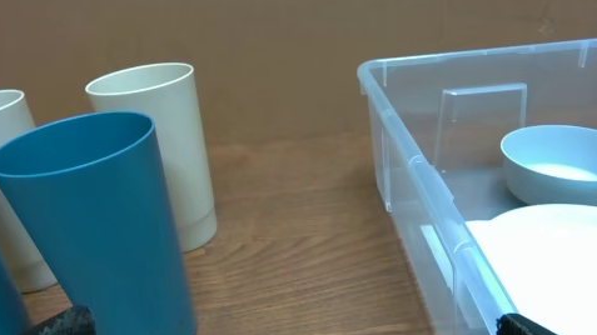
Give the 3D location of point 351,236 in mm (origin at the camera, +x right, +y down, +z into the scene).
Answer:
(51, 67, 392)

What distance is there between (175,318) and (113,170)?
121mm

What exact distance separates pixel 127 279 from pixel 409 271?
0.731 ft

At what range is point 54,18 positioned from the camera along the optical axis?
0.52 m

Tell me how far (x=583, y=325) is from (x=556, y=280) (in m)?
0.04

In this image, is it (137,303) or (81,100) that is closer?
(137,303)

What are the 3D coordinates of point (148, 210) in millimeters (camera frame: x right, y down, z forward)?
(-87, 25, 235)

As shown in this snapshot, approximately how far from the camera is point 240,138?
2.035 feet

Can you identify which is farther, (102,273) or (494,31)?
(494,31)

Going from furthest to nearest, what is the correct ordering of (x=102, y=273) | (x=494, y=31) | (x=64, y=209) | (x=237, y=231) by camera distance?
(x=494, y=31) → (x=237, y=231) → (x=102, y=273) → (x=64, y=209)

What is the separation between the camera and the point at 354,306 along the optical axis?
1.028ft

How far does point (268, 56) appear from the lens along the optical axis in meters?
0.57

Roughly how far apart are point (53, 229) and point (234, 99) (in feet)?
1.32

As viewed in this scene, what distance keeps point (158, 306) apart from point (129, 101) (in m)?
0.16

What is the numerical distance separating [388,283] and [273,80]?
1.147 feet

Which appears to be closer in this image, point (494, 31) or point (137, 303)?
point (137, 303)

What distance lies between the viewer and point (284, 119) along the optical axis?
61.1cm

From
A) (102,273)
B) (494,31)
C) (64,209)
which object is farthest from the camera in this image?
(494,31)

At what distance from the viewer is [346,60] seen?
57.5cm

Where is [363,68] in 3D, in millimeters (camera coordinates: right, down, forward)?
(65, -99, 412)

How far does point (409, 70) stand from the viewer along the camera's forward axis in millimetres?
429

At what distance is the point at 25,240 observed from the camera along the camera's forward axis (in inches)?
13.48

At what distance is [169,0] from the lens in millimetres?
524
